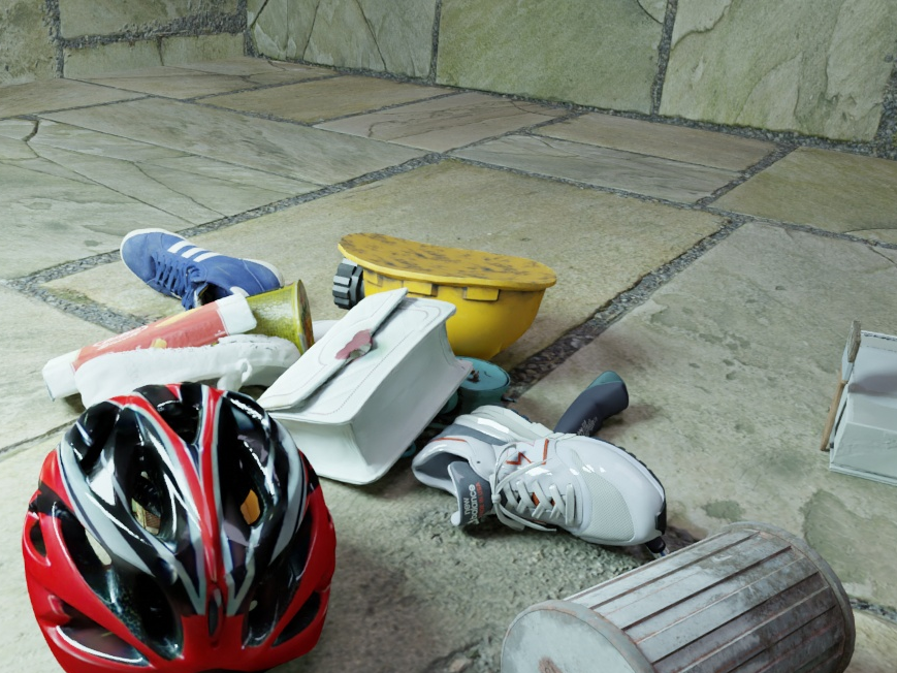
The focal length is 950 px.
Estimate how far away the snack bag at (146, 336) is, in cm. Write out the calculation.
Edge pixels: (45, 382), (250, 308)
True size parallel to the image plane ≈ 23.0 cm
Apparent size = √((250 − 45)² + (382 − 308)²) = 218 px
Distance from the camera = focal length × true size / apparent size = 950 × 23.0 / 218 = 100.2 cm
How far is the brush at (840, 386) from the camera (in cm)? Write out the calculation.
Edge pixels: (859, 322), (822, 451)
True size parallel to the image plane ≈ 13.5 cm
Apparent size = √((859 − 822)² + (451 − 322)²) = 134 px
Distance from the camera = focal length × true size / apparent size = 950 × 13.5 / 134 = 95.7 cm
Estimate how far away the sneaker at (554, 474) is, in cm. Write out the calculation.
Edge pixels: (412, 463), (665, 494)
True size parallel to the image plane ≈ 22.2 cm
Apparent size = √((665 − 412)² + (494 − 463)²) = 255 px
Distance from the camera = focal length × true size / apparent size = 950 × 22.2 / 255 = 82.7 cm
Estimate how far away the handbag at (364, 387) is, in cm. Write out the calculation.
Edge pixels: (301, 451), (454, 307)
True size parallel to the image plane ≈ 20.4 cm
Apparent size = √((454 − 301)² + (451 − 307)²) = 210 px
Distance from the camera = focal length × true size / apparent size = 950 × 20.4 / 210 = 92.3 cm
